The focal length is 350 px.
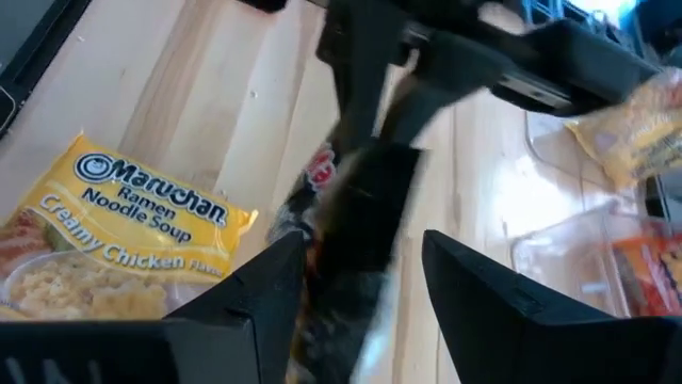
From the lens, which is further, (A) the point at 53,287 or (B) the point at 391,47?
(A) the point at 53,287

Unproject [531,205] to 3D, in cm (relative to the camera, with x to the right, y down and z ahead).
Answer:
(22.5, 1.3, 40.7)

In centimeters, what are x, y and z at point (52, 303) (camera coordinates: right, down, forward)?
(-14.9, 5.7, 18.0)

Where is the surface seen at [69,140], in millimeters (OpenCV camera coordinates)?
(-188, -38, 242)

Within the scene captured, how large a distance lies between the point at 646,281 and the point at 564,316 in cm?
46.5

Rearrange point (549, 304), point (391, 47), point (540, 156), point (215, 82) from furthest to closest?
1. point (540, 156)
2. point (215, 82)
3. point (391, 47)
4. point (549, 304)

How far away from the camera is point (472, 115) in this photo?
1.370 ft

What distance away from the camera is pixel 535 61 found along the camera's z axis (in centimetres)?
14.2

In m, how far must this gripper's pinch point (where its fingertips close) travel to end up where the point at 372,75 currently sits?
0.065

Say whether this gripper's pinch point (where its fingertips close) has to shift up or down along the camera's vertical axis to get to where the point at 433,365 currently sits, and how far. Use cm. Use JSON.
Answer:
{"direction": "down", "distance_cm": 12.6}

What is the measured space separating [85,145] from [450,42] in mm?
221

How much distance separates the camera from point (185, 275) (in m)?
0.214

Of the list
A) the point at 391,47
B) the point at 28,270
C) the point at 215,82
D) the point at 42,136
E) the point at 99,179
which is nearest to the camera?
the point at 391,47

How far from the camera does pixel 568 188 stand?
1.461ft

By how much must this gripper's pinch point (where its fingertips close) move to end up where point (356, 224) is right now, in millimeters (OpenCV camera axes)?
(-5, -8, 12)

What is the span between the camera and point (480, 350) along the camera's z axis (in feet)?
0.250

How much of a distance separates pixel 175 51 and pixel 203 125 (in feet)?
0.237

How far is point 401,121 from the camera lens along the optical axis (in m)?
0.132

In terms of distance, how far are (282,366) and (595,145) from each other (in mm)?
546

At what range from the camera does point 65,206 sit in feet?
0.645

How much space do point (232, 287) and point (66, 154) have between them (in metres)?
0.208

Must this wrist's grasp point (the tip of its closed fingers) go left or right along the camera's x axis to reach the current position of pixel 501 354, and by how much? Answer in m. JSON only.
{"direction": "right", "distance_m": 0.021}

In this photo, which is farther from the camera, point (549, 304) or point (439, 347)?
point (439, 347)

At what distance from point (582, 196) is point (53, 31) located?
1.903 ft

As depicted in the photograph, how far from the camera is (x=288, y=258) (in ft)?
0.277

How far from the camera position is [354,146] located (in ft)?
0.430

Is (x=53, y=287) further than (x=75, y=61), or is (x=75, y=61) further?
(x=75, y=61)
